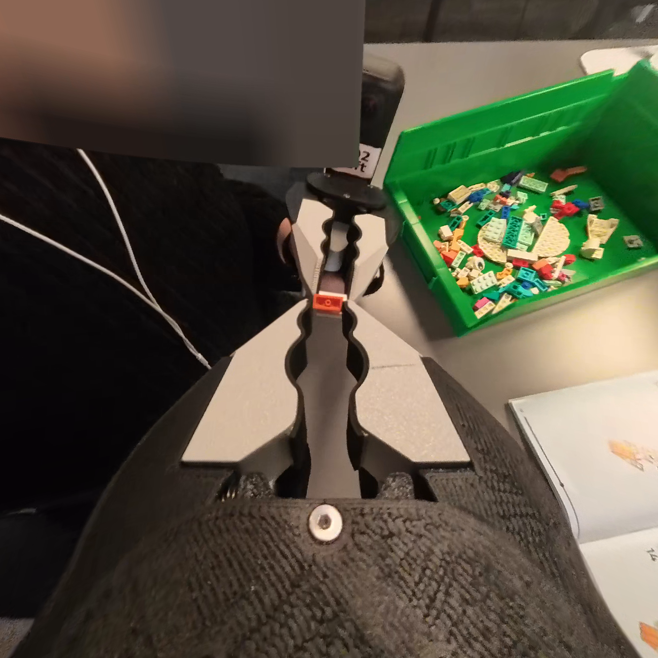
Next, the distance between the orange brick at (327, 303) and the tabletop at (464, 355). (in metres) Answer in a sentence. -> From the orange brick at (327, 303) to the tabletop at (464, 355) it is 0.220 meters.
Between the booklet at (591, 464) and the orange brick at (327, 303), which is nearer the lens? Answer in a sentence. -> Weighing the orange brick at (327, 303) against the booklet at (591, 464) for camera distance, the nearer is the orange brick.
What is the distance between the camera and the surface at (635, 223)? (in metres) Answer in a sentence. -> Looking through the camera, the surface at (635, 223) is about 0.345 meters away.
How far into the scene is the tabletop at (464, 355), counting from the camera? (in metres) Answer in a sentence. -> Along the camera's viewing axis, the tabletop at (464, 355) is 0.306 meters out.
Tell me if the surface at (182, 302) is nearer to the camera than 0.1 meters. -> no
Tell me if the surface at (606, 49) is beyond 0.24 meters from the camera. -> yes
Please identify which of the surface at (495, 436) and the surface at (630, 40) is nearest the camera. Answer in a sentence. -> Of the surface at (495, 436) and the surface at (630, 40), the one in front from the camera's view is the surface at (495, 436).
